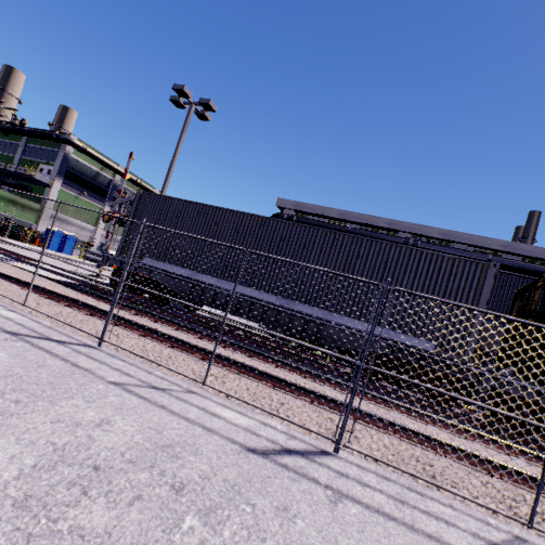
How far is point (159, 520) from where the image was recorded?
228 centimetres

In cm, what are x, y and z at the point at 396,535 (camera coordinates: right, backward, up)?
(103, -268, -218)

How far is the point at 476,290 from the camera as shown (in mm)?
8683

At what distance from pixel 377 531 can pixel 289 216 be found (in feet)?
89.9

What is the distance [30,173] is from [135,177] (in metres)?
13.9

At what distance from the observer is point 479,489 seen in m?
3.96

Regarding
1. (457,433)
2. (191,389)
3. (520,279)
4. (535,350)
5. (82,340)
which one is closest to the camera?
(191,389)

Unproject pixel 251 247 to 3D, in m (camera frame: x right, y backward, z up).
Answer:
(-0.63, -11.44, 0.77)

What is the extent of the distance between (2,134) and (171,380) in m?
63.7

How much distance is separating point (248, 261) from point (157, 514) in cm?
924

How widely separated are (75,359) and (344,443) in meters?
3.83

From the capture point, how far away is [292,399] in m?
5.43

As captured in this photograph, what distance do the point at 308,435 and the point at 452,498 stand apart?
1800mm

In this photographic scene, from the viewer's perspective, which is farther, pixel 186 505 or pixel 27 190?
pixel 27 190

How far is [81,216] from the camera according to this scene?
2015 inches

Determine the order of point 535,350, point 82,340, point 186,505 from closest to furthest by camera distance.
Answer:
point 186,505 → point 82,340 → point 535,350

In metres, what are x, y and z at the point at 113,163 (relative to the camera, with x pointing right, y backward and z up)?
(-23.29, -53.79, 15.92)

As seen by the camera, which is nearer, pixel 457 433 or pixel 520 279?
pixel 457 433

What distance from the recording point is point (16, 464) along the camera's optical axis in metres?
2.57

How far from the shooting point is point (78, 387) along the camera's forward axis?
3916mm

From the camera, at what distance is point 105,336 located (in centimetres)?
635

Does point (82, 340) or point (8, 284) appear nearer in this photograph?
point (82, 340)

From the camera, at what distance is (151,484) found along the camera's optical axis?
2554 millimetres
